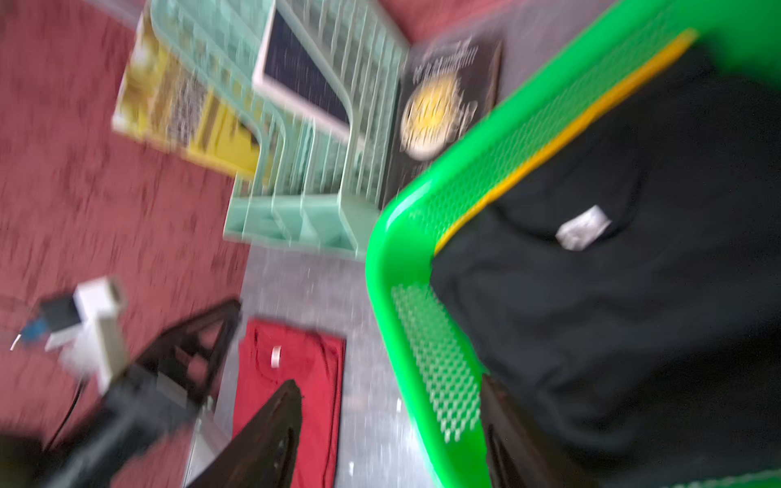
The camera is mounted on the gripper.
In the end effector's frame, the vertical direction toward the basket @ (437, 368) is down.
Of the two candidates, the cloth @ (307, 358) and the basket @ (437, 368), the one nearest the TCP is the basket.
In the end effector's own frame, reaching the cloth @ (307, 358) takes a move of 5.2 inches to the left, 11.0 inches down and 10.4 inches forward.
